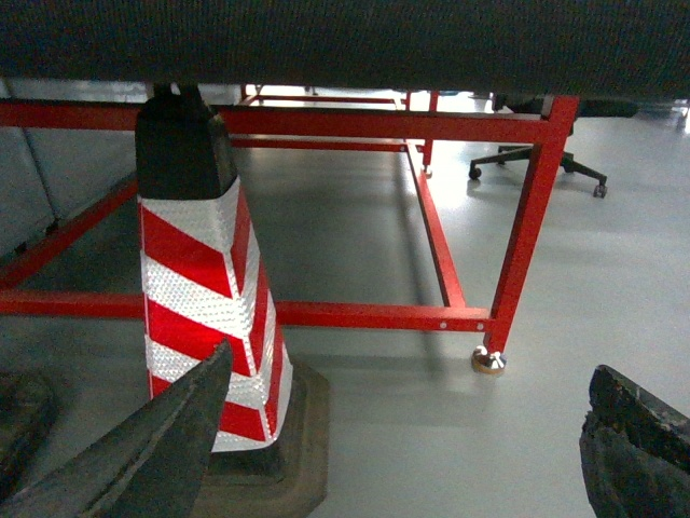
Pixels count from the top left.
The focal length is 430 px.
the point at (429,201) vs the point at (499,51), which is further away
Reply in plain English. The point at (429,201) is more distant.
Compute the depth difference, the point at (418,180) minus the point at (107,491). Reply in plain English. Approximately 160.7 centimetres.
Q: distance between the point at (217,37) and the point at (418,180)? Reply in plain English. Estimated: 159.6 centimetres.
Where along the depth axis is the point at (540,15), counting from the camera? Reply in plain English. Looks like 12.2 centimetres.
